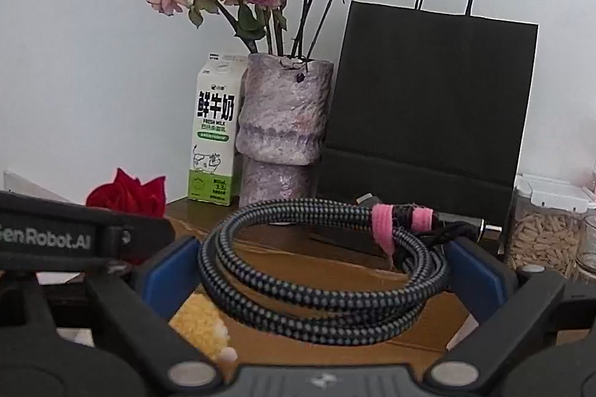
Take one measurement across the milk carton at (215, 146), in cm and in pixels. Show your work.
True size ≈ 23.1 cm
Edge pixels: (211, 202), (224, 55)
Size in pixels = sqrt((224 - 211)^2 + (202 - 55)^2) = 148 px
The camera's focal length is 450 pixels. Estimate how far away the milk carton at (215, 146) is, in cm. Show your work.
Depth = focal length * true size / size in pixels = 450 * 23.1 / 148 = 70.2 cm
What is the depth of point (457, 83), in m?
0.538
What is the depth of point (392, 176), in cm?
57.2
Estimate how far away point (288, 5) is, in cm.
61.4
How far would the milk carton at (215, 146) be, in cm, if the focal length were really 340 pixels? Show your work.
Depth = focal length * true size / size in pixels = 340 * 23.1 / 148 = 53.1 cm
